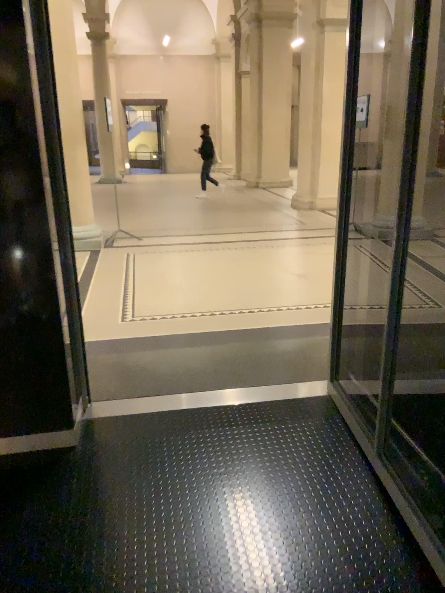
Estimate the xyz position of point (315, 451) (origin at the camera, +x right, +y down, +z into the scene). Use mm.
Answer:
(428, 739, 2262)

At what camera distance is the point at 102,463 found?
219cm

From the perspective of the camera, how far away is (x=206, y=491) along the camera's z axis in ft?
6.66

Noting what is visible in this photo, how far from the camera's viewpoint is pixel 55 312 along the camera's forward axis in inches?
82.0

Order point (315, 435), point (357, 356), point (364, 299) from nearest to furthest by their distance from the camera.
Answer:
1. point (315, 435)
2. point (357, 356)
3. point (364, 299)

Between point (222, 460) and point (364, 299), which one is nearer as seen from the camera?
point (222, 460)

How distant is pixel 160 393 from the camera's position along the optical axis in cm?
276

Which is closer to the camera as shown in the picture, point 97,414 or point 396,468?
point 396,468

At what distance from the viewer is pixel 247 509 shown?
76.3 inches

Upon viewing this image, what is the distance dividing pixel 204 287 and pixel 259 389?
6.31ft

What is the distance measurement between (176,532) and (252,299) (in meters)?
2.62

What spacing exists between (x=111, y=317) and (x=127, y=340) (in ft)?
1.60

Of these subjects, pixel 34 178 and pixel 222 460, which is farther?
pixel 222 460

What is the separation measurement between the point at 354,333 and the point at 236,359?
88cm

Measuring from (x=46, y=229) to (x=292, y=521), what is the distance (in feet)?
4.94

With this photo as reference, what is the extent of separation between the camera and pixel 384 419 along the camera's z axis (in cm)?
220

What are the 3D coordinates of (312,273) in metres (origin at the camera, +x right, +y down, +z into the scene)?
(0.91, -0.17, 4.92)

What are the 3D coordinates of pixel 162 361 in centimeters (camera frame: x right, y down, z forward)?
(-38, 46, 318)

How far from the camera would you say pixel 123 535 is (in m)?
1.84

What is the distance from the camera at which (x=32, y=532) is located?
1835 mm

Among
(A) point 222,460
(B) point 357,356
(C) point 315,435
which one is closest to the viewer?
(A) point 222,460

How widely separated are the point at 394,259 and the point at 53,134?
5.21ft

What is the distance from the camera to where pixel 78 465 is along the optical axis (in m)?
2.19
